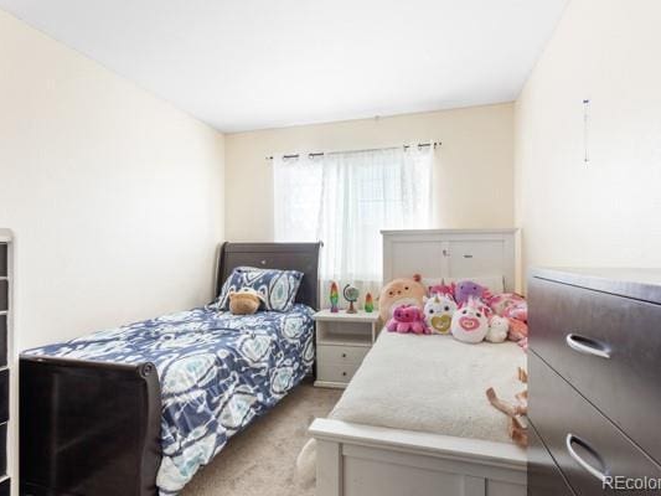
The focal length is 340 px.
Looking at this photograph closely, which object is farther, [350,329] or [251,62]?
[350,329]

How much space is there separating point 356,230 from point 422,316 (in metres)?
1.20

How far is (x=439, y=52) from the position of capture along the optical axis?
7.13 ft

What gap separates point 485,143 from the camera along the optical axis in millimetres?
2986

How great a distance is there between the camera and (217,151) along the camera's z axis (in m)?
3.57

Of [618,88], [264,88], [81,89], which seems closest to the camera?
[618,88]

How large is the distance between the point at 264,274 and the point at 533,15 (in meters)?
2.59

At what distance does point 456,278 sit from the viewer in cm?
281

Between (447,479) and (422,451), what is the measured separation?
0.12 metres

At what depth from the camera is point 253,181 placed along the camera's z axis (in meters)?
3.61

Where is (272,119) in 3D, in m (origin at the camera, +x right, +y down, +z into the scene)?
(-0.56, -1.23, 3.27)

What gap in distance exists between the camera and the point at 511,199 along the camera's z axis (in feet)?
9.67

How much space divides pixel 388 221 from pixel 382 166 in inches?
20.1

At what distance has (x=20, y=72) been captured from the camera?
179 cm

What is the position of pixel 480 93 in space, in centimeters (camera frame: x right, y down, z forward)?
(120, -124, 276)

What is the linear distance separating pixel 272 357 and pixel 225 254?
1.59m

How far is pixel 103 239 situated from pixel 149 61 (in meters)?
1.22

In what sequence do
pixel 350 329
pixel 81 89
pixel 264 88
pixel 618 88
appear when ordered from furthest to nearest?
pixel 350 329, pixel 264 88, pixel 81 89, pixel 618 88

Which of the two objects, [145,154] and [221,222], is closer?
[145,154]

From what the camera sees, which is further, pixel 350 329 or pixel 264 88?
pixel 350 329

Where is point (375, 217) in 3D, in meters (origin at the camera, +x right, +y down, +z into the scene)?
(0.41, -0.28, 3.20)

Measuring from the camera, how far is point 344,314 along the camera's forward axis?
2970mm

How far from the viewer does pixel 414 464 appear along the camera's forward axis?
109 centimetres
